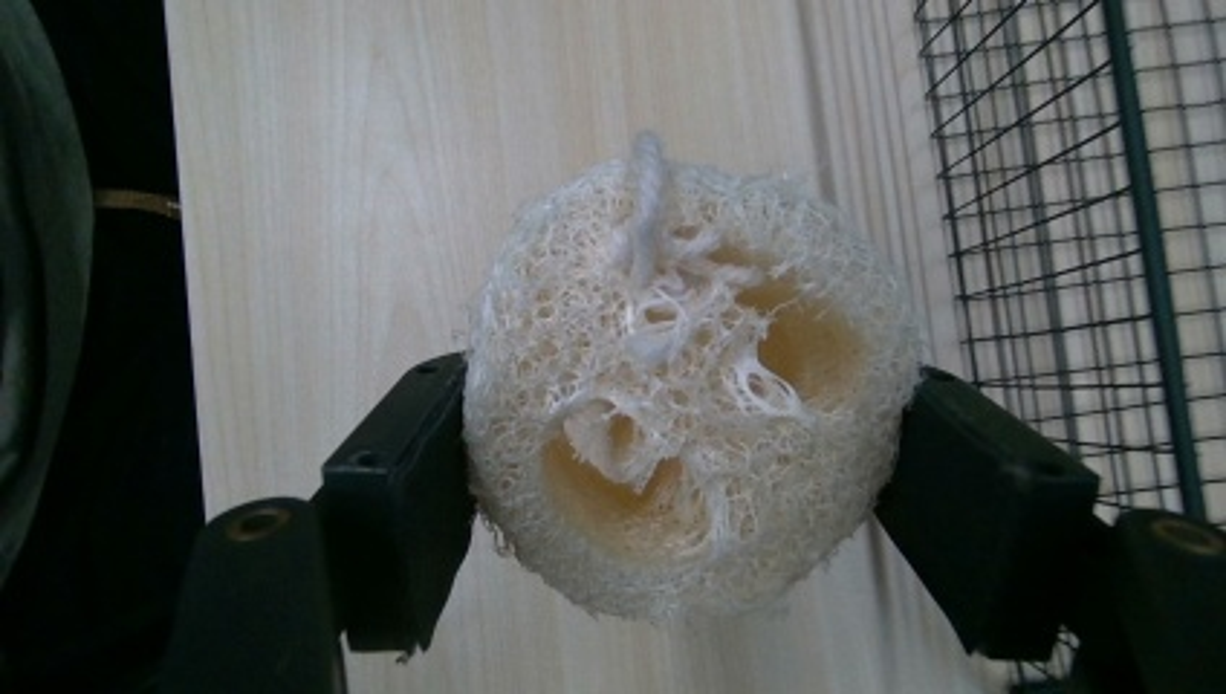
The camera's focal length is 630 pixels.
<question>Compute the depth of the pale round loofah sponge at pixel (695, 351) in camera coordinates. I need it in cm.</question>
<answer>6.8 centimetres.</answer>
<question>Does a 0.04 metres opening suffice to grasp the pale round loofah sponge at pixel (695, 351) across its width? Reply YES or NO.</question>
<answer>NO.</answer>
